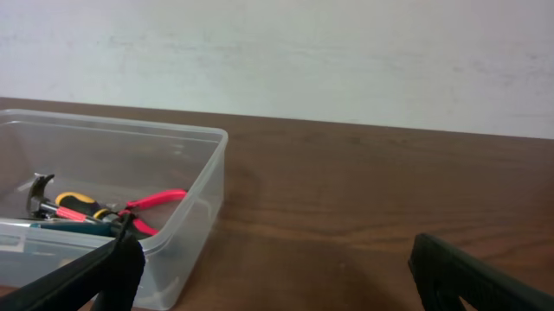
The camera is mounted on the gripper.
What is the Euclidean distance between the white wall near (x=347, y=52) and the surface at (x=447, y=34)? [cm] Round it. Say it as you would aloud.
Answer:
Eighteen centimetres
Is the surface at (x=131, y=180) further away from the camera than the surface at (x=250, y=16)? Yes or no?
Answer:
No
Calculate the distance from the surface at (x=456, y=256) to the surface at (x=144, y=83). [cm] Round it. Say it as you would aloud.
Answer:
Sixty-five centimetres
How long would a straight line from the surface at (x=250, y=16) to the surface at (x=328, y=261) be? [cm] Round it. Say it as you would aloud.
Answer:
Forty-four centimetres
